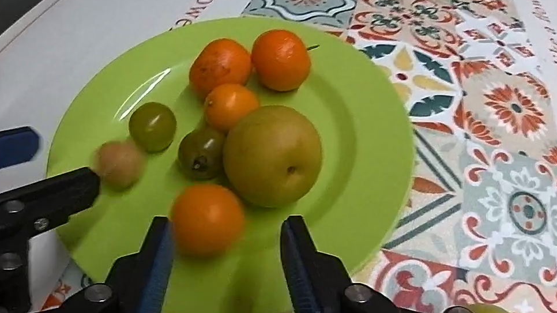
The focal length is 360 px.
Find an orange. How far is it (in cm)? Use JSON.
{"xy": [207, 216], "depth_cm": 14.2}
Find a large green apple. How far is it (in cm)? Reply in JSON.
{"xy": [271, 156], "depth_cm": 15.5}
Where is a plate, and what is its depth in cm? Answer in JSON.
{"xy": [352, 208], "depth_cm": 16.6}
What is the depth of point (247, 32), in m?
0.266
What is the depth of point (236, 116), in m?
0.192
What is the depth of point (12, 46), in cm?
35.8
